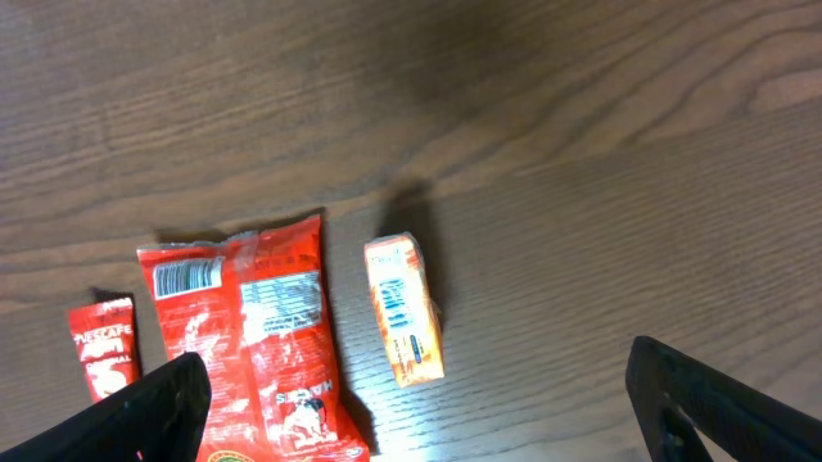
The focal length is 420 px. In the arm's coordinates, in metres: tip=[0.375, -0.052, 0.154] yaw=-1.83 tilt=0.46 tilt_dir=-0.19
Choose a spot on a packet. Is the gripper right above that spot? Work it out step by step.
Packet: pixel (401, 299)
Where the gripper would land: (416, 306)
Error right in the picture ≈ -0.007 m
Error up in the picture ≈ 0.003 m
Picture right, in the arm's axes = (cos(yaw), sin(yaw)) = (cos(-1.83), sin(-1.83)) = (-0.256, -0.967)
Picture up, in the arm's axes = (-sin(yaw), cos(yaw)) = (0.967, -0.256)
Move = error right × picture right + error up × picture up = -0.007 × (-0.256, -0.967) + 0.003 × (0.967, -0.256) = (0.005, 0.006) m
Goal = tip + move = (0.375, -0.052) + (0.005, 0.006) = (0.380, -0.046) m
Distance to move = √(0.005² + 0.006²) = 0.008 m
Lined up (within 0.02 m)? 0.008 < 0.02, so yes
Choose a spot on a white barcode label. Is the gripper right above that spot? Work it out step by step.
White barcode label: pixel (186, 276)
Where the gripper would land: (416, 306)
Error right in the picture ≈ -0.130 m
Error up in the picture ≈ 0.012 m
Picture right, in the arm's axes = (cos(yaw), sin(yaw)) = (cos(-1.83), sin(-1.83)) = (-0.256, -0.967)
Picture up, in the arm's axes = (-sin(yaw), cos(yaw)) = (0.967, -0.256)
Move = error right × picture right + error up × picture up = -0.130 × (-0.256, -0.967) + 0.012 × (0.967, -0.256) = (0.045, 0.123) m
Goal = tip + move = (0.375, -0.052) + (0.045, 0.123) = (0.420, 0.071) m
Distance to move = √(0.045² + 0.123²) = 0.131 m
Lined up (within 0.02 m)? 0.131 ≥ 0.02, so no
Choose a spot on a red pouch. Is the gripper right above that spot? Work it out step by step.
Red pouch: pixel (100, 322)
Where the gripper would land: (416, 306)
Error right in the picture ≈ -0.198 m
Error up in the picture ≈ -0.019 m
Picture right, in the arm's axes = (cos(yaw), sin(yaw)) = (cos(-1.83), sin(-1.83)) = (-0.256, -0.967)
Picture up, in the arm's axes = (-sin(yaw), cos(yaw)) = (0.967, -0.256)
Move = error right × picture right + error up × picture up = -0.198 × (-0.256, -0.967) + (-0.019) × (0.967, -0.256) = (0.032, 0.196) m
Goal = tip + move = (0.375, -0.052) + (0.032, 0.196) = (0.407, 0.144) m
Distance to move = √(0.032² + 0.196²) = 0.199 m
Lined up (within 0.02 m)? 0.199 ≥ 0.02, so no
